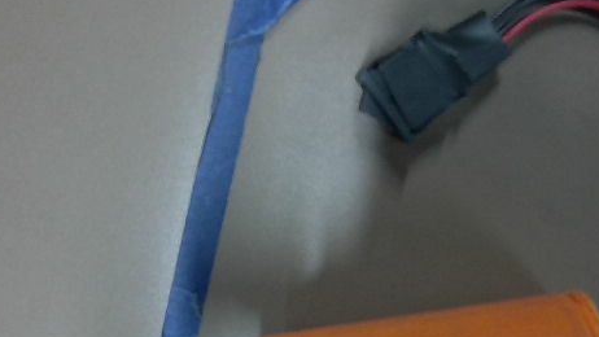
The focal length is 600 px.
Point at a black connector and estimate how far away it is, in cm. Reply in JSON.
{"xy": [412, 84], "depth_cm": 14.5}
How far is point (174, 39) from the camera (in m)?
0.160
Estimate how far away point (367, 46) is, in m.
0.160
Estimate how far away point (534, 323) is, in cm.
13.4
